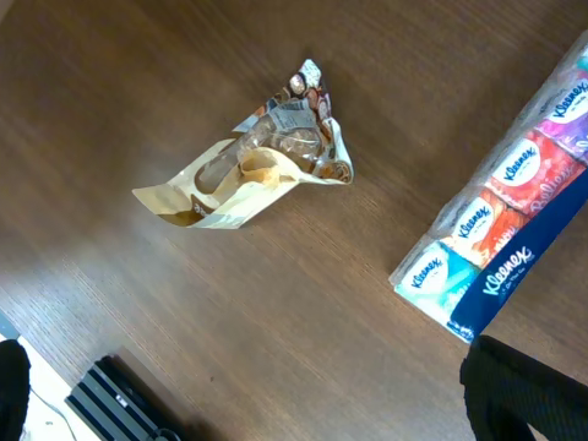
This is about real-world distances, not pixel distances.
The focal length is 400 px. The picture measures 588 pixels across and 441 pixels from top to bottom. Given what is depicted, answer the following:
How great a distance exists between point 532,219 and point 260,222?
232 millimetres

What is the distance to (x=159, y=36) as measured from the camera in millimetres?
416

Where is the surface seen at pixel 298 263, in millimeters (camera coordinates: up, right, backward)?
(-43, 4, -397)

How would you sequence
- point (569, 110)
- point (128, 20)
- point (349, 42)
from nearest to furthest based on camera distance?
point (569, 110), point (349, 42), point (128, 20)

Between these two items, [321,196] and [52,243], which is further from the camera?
[52,243]

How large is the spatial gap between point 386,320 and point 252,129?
219 mm

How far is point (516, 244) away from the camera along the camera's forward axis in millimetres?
312

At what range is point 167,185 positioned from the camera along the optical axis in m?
0.405

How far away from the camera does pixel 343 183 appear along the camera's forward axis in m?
0.308

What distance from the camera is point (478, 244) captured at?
0.318 m

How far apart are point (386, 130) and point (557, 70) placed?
0.141 m

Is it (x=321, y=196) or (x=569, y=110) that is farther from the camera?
(x=321, y=196)

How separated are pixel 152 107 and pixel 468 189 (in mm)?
321

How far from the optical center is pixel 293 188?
1.303 feet

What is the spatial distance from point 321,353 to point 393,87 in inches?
10.46

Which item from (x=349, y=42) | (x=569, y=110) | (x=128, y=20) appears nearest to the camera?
(x=569, y=110)

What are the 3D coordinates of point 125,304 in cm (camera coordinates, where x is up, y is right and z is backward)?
(-9.2, -18.5, -42.3)

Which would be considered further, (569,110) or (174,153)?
(174,153)

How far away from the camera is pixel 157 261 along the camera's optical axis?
41.8cm

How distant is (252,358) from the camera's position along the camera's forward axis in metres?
0.404

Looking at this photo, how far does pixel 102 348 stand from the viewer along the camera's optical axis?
0.428m

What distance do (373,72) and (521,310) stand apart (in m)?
0.257

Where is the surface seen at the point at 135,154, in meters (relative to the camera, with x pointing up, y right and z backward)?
(0.071, -0.173, -0.420)
